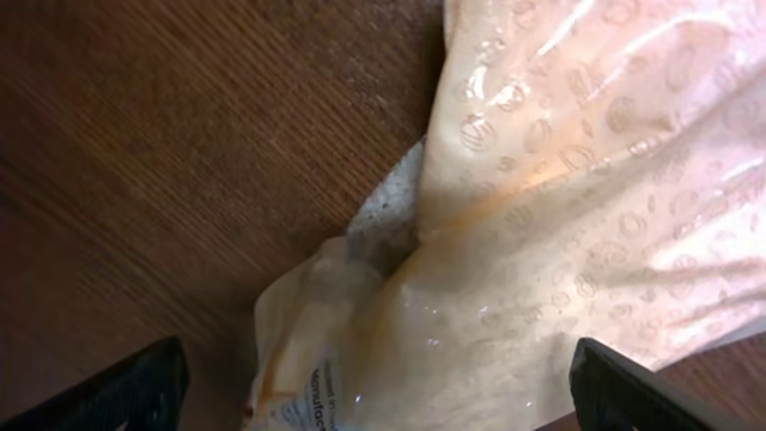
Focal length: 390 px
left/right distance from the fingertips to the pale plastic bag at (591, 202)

right: 0.05 metres

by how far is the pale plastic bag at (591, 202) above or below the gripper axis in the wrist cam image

up: 0.03 metres

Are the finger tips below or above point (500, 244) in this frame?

below

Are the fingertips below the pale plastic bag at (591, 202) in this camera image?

yes

